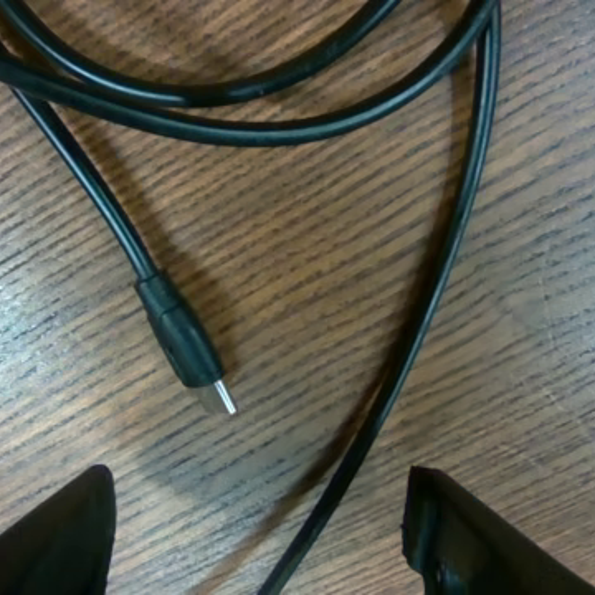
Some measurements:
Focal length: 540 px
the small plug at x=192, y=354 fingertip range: 1 inch.
